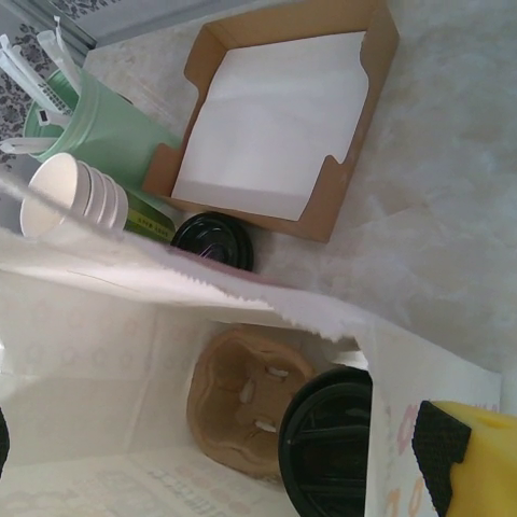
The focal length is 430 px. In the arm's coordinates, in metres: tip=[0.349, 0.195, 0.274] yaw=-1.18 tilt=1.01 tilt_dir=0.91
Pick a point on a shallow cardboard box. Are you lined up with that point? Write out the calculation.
Shallow cardboard box: pixel (284, 120)
Going straight down, the gripper lands at: (446, 425)
Error right in the picture ~ -0.090 m
Error up in the picture ~ 0.287 m
Picture right, in the arm's axes = (cos(yaw), sin(yaw)) = (cos(-1.18), sin(-1.18)) = (0.381, -0.925)
Picture up, in the arm's axes = (-sin(yaw), cos(yaw)) = (0.925, 0.381)
Move = error right * picture right + error up * picture up = -0.090 * (0.381, -0.925) + 0.287 * (0.925, 0.381) = (0.231, 0.193) m
Target = tip + move = (0.349, 0.195) + (0.231, 0.193) = (0.580, 0.388) m
Distance to move = sqrt(0.231**2 + 0.193**2) = 0.301 m
Lined up (within 0.02 m)? 0.301 >= 0.02, so no
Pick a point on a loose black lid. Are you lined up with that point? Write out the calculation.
Loose black lid: pixel (214, 240)
Going straight down, the gripper lands at: (446, 425)
Error right in the picture ~ -0.168 m
Error up in the picture ~ 0.172 m
Picture right, in the arm's axes = (cos(yaw), sin(yaw)) = (cos(-1.18), sin(-1.18)) = (0.381, -0.925)
Picture up, in the arm's axes = (-sin(yaw), cos(yaw)) = (0.925, 0.381)
Move = error right * picture right + error up * picture up = -0.168 * (0.381, -0.925) + 0.172 * (0.925, 0.381) = (0.095, 0.221) m
Target = tip + move = (0.349, 0.195) + (0.095, 0.221) = (0.444, 0.416) m
Distance to move = sqrt(0.095**2 + 0.221**2) = 0.241 m
Lined up (within 0.02 m)? 0.241 >= 0.02, so no
